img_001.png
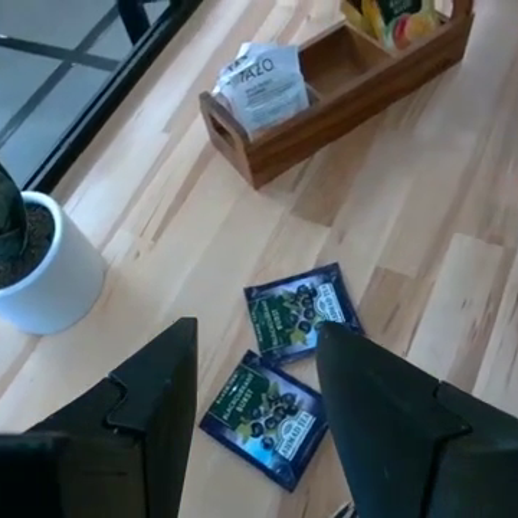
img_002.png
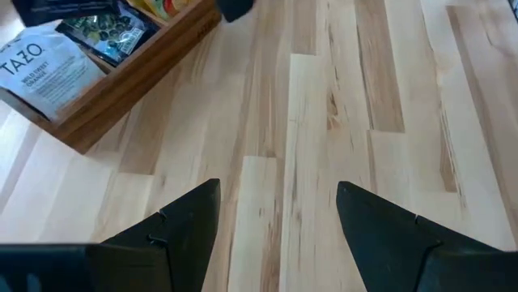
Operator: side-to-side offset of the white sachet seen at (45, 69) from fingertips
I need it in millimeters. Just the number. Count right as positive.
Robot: -202
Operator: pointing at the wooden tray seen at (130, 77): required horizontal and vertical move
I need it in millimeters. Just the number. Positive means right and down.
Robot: -149, -32
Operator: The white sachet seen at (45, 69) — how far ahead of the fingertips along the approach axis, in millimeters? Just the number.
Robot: 143
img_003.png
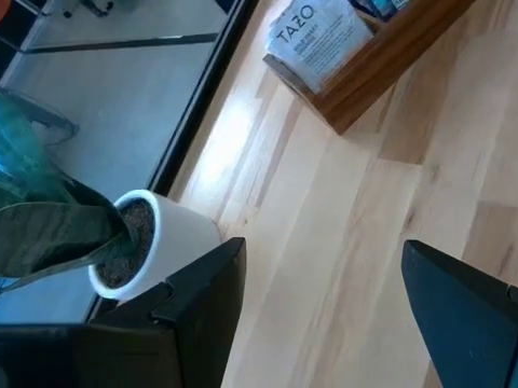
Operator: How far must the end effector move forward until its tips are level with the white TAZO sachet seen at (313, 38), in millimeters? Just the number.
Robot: 204
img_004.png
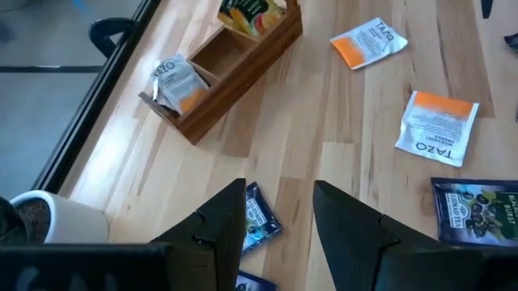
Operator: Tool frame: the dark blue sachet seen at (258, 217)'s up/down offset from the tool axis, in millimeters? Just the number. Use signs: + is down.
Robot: 114
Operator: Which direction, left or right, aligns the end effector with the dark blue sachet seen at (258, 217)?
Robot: left
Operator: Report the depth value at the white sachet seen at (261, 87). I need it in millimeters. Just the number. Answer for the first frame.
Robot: 386
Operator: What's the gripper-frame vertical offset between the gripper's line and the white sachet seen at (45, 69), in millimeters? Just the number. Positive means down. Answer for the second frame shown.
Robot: -43
